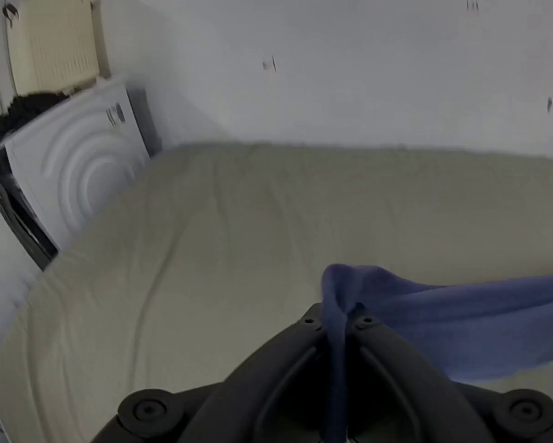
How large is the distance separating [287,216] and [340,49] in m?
0.537

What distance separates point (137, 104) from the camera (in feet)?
3.491

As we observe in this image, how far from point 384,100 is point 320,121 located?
0.230 metres

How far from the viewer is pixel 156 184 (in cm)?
76.1

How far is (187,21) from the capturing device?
73.5cm

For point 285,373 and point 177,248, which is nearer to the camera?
point 285,373

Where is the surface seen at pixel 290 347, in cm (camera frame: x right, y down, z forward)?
(0.3, 4.2, 8.2)

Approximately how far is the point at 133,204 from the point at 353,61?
0.771m

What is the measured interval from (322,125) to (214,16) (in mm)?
550

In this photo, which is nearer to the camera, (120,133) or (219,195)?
(219,195)

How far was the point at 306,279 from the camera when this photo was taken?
0.414 meters

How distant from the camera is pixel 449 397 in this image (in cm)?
4.5

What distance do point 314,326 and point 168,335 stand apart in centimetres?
37.3

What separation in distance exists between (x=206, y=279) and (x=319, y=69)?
0.677 meters

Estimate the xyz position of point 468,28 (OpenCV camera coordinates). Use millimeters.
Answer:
(518, -548, 453)

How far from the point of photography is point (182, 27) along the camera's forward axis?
757mm

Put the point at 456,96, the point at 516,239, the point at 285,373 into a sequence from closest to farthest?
the point at 285,373, the point at 516,239, the point at 456,96

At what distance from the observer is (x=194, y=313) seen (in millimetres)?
404

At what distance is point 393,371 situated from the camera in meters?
0.062

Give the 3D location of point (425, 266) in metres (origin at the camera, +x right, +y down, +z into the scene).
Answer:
(0.239, 0.081, 0.377)

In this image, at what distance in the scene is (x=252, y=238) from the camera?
0.513m

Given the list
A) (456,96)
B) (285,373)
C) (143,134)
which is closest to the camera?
(285,373)

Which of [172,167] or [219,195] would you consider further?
[172,167]
